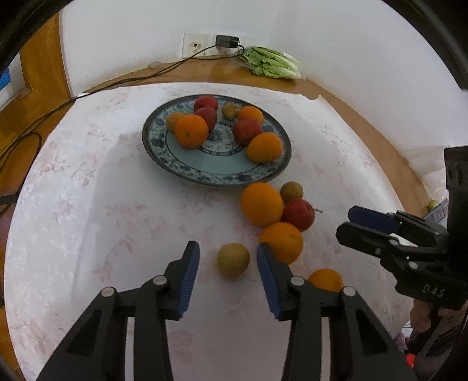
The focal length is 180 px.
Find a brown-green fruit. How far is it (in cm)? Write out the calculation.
Position in the image: (233, 260)
Edge pixels: (223, 278), (240, 243)
Apparent span = sqrt((240 - 223)**2 + (278 - 243)**2) = 39 px
Actual span ~ 2.8 cm
Distance = focal length * actual span / apparent span = 180 * 2.8 / 39 = 12.9 cm
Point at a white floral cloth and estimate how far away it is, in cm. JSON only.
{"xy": [102, 222], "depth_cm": 13.0}
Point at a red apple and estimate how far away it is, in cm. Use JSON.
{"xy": [298, 214], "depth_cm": 14.0}
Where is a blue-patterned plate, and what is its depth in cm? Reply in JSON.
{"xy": [211, 170], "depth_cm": 17.6}
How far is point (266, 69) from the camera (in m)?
0.409
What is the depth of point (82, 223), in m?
0.124
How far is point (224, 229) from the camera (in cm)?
15.1
